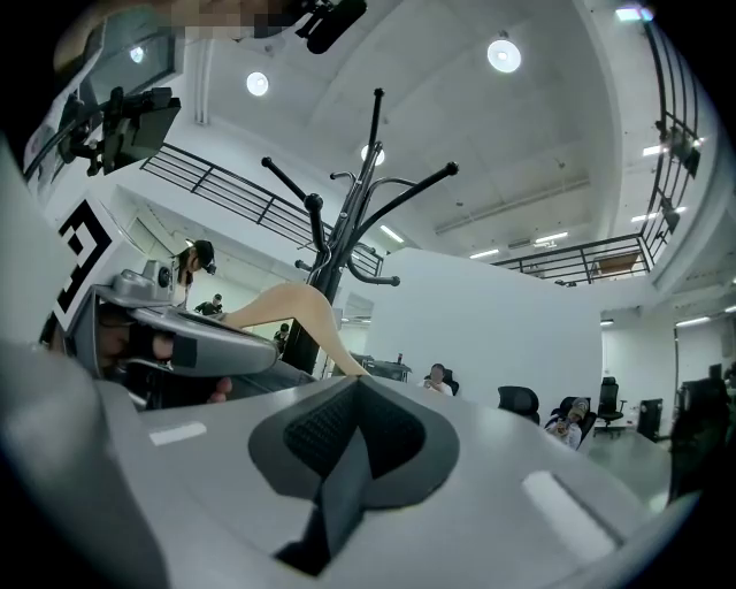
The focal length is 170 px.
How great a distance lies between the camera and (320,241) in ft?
0.823

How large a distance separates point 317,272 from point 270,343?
0.589 feet

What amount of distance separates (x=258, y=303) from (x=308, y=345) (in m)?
0.098

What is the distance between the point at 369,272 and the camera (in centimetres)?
444.7

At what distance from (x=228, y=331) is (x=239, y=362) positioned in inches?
0.81

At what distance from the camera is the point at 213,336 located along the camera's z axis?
3.05 inches

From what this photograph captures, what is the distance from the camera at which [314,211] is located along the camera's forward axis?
0.192 m

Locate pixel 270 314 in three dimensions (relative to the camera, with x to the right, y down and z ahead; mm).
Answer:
(-120, 31, 198)

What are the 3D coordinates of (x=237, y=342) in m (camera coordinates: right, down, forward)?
(-0.078, 0.032, 0.088)

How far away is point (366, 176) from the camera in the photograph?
0.369 meters

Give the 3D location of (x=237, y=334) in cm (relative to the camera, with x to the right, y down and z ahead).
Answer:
(-8.3, 2.9, 9.4)

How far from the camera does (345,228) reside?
0.307 meters

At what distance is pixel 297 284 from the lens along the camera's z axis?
0.211 metres

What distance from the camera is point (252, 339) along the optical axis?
0.325 feet

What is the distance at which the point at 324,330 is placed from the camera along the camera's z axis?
20.1cm
